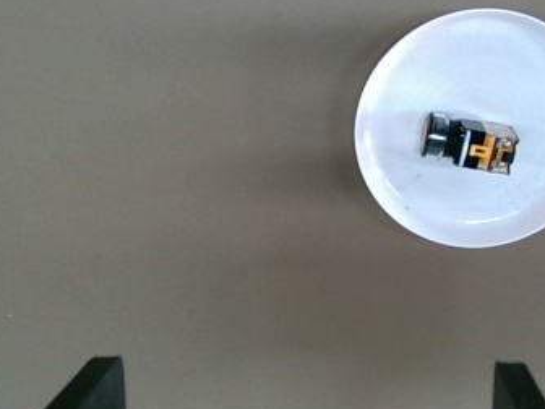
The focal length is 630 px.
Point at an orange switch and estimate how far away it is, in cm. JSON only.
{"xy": [467, 143], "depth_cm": 44.9}
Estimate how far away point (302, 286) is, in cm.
53.1
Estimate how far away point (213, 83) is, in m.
0.48
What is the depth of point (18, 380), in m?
0.57
